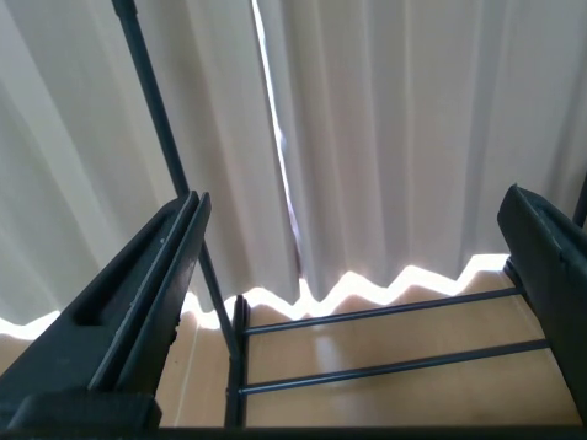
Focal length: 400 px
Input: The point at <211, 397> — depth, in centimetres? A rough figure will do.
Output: 90 cm
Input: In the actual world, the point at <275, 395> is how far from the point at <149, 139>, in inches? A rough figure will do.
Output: 24 in
